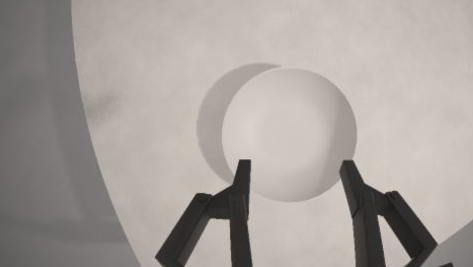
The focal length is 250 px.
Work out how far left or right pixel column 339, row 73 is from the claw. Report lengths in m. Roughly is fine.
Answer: Around 0.10 m to the right.
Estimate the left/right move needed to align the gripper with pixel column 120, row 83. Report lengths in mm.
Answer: Roughly 247 mm to the left.
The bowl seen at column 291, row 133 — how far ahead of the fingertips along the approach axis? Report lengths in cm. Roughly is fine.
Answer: Roughly 18 cm ahead of the tips.
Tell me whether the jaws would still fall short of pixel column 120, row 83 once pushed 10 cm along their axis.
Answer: yes
